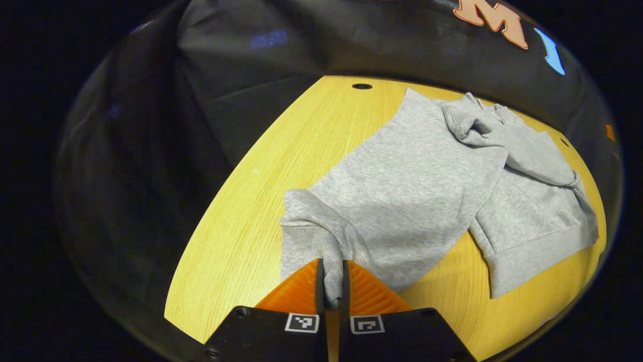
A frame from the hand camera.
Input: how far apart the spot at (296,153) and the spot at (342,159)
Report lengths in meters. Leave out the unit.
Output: 0.06
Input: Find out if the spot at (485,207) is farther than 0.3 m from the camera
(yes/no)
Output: No.
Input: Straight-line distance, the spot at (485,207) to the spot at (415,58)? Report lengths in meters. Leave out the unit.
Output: 0.50
